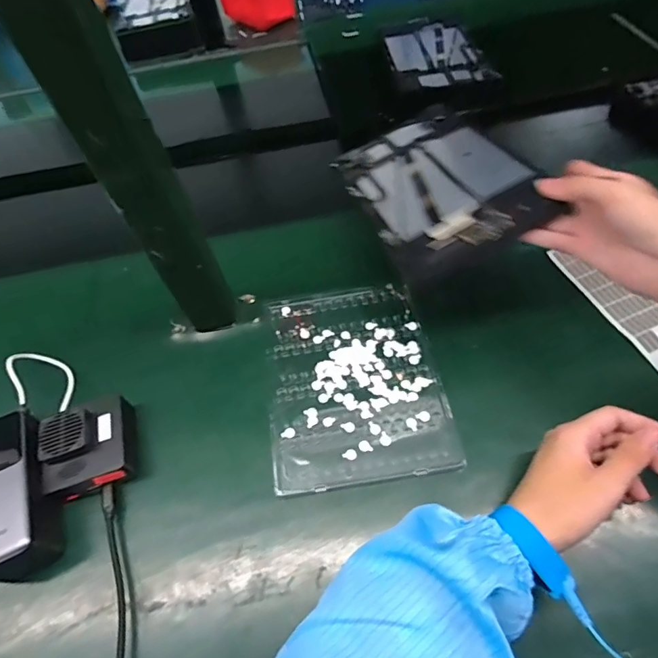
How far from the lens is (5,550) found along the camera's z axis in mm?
345

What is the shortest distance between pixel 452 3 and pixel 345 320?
2.452 feet

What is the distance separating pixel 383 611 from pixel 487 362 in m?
0.26

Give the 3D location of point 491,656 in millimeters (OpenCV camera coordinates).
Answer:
(98, 196, 270)

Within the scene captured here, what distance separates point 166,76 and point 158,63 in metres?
0.03

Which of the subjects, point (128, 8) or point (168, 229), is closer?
point (168, 229)

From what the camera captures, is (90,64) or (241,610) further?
(241,610)

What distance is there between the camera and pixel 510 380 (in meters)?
0.45

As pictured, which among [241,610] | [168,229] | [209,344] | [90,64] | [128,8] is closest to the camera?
[90,64]

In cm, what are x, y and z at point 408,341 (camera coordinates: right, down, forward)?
(8.4, 1.3, 46.4)

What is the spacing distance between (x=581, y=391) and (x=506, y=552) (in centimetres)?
21.5

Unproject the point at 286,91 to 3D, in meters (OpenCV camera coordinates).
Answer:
(-0.097, -0.546, 1.008)

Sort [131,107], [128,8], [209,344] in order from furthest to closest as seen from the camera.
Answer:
[128,8]
[209,344]
[131,107]

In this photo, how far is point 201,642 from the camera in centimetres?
33.9

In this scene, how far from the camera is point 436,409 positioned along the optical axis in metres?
0.42

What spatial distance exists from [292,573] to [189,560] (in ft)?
0.29

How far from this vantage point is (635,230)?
0.32m

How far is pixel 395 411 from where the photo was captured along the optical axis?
424mm

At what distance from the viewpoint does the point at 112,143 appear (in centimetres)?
31.2

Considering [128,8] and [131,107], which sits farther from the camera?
[128,8]

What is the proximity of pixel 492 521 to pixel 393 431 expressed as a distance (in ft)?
0.40

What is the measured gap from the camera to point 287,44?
947 mm

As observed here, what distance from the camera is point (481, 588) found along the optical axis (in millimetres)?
267
